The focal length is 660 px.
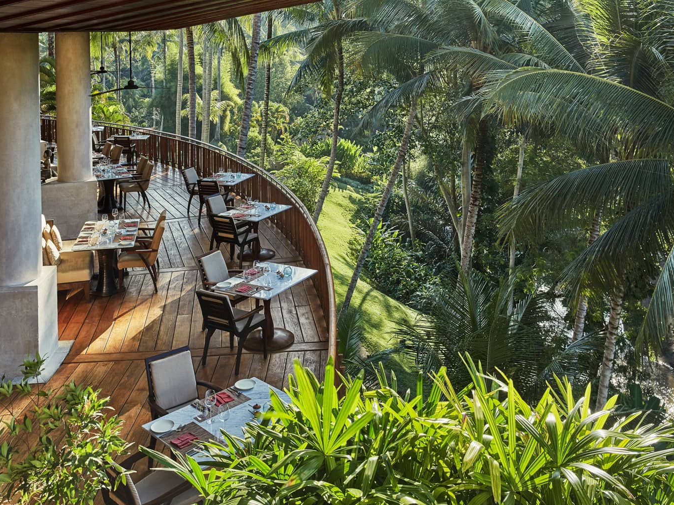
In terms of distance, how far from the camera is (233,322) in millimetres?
7090

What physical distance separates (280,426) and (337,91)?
17.4 meters

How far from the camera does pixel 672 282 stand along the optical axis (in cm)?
765

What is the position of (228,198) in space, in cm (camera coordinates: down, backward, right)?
(-109, -1343, -219)

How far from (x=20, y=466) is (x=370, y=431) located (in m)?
1.55

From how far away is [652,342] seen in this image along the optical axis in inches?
310

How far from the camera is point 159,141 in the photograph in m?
19.9

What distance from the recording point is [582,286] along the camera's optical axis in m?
9.47

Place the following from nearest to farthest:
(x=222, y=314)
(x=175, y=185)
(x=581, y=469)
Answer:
(x=581, y=469), (x=222, y=314), (x=175, y=185)

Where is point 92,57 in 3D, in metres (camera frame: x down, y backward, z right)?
(-12.28, -41.62, -15.36)

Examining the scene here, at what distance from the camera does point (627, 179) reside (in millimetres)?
9412

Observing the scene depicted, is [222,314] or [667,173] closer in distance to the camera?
[222,314]

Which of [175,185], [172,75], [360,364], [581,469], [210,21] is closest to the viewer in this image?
[581,469]

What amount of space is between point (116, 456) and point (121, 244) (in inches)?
154

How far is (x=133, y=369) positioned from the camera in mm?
7172

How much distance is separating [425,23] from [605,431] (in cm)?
1440

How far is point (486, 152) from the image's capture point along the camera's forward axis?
17716mm

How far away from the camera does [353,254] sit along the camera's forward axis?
2549cm

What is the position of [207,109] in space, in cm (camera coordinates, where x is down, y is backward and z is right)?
(-696, -3221, -630)

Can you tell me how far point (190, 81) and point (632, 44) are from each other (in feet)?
56.1

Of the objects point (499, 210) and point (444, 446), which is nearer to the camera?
point (444, 446)

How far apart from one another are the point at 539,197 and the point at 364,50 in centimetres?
667

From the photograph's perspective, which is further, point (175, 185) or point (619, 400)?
point (175, 185)
